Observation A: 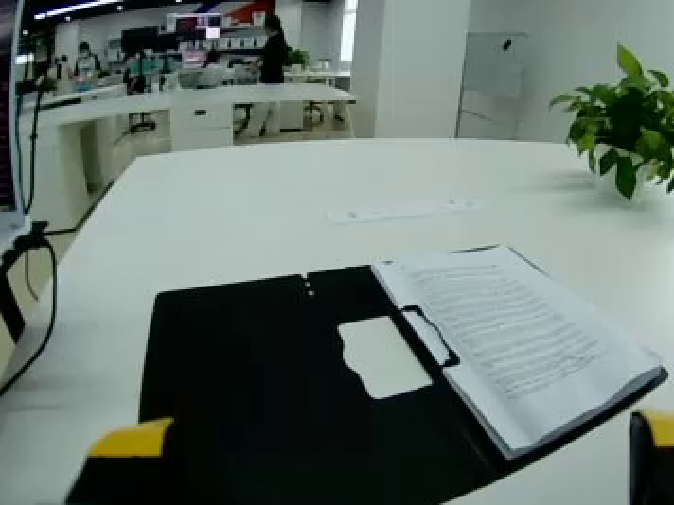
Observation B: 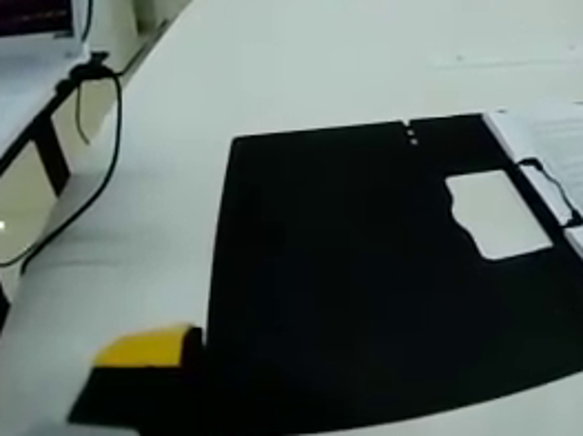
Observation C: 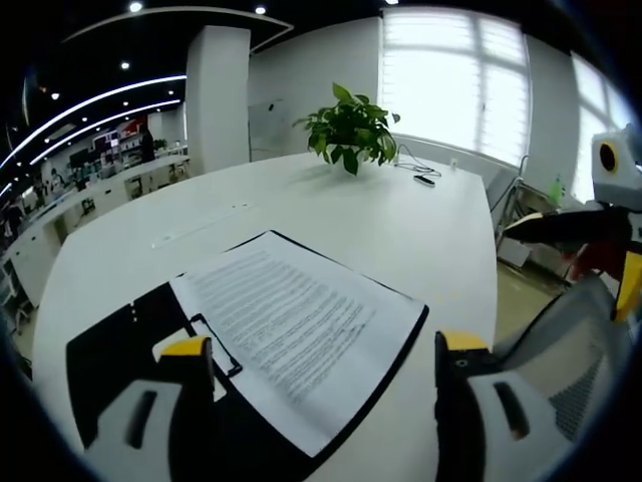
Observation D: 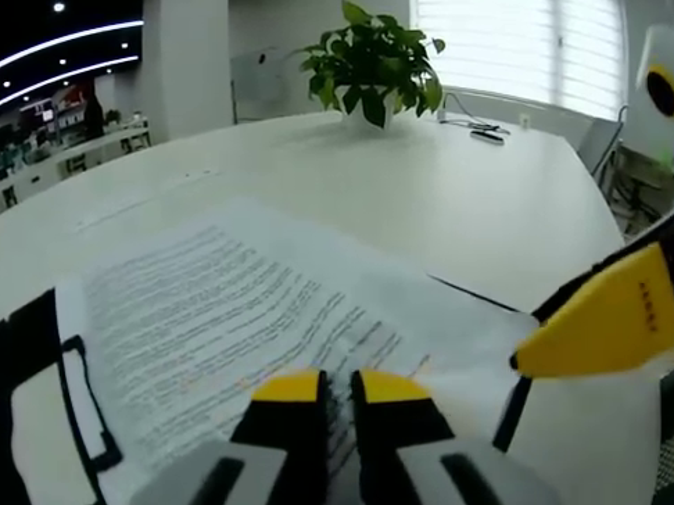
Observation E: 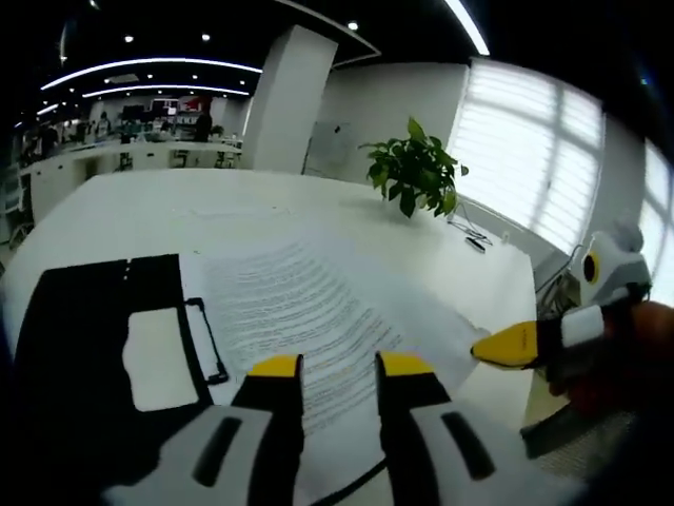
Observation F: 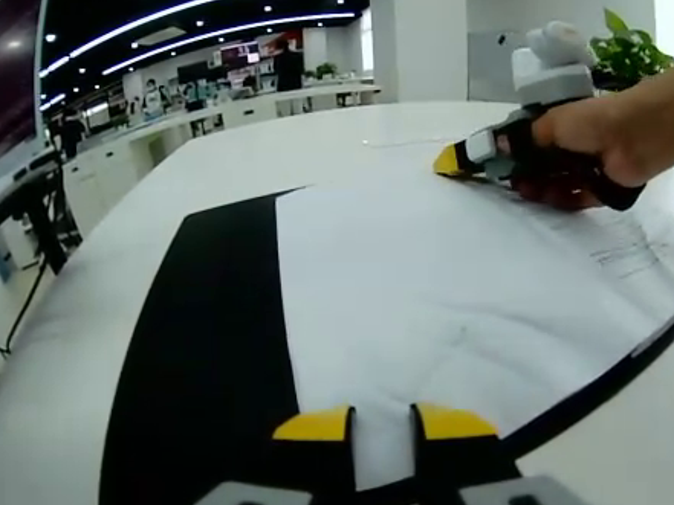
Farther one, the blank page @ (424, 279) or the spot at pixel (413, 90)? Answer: spot at pixel (413, 90)
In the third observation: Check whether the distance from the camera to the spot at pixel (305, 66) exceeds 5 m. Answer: No.
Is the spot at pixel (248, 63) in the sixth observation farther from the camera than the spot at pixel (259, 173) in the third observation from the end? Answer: Yes.
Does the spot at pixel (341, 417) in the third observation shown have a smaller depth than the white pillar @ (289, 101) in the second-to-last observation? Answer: Yes.
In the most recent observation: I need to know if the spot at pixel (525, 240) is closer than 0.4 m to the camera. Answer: Yes.
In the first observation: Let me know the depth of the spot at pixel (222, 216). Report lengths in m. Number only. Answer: 0.592
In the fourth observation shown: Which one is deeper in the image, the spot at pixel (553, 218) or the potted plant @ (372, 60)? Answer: potted plant @ (372, 60)
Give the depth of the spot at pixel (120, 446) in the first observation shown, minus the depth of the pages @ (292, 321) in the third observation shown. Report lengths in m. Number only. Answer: -0.131
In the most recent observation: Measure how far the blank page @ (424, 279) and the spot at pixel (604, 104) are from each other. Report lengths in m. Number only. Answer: 0.171
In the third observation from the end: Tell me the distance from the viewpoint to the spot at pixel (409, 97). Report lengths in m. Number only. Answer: 0.695
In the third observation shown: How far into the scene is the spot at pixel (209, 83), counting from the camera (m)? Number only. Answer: 1.783
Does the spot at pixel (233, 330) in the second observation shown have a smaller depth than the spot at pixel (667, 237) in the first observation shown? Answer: Yes.
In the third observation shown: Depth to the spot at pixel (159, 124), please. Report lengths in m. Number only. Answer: 4.170
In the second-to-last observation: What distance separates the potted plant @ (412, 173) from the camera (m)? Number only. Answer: 0.691
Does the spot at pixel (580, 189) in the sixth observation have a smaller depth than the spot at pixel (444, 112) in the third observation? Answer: Yes.
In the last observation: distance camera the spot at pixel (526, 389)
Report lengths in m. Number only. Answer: 0.108
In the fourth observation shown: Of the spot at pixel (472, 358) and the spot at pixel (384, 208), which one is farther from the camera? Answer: spot at pixel (384, 208)
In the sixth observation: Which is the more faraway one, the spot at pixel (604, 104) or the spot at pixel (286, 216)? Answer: spot at pixel (286, 216)
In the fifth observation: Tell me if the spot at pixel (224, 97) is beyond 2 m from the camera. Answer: Yes.
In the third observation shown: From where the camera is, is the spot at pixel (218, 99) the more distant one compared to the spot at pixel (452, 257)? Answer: Yes.
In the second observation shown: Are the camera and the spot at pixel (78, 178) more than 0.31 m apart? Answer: Yes.
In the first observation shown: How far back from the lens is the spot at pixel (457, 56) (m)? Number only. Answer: 2.645
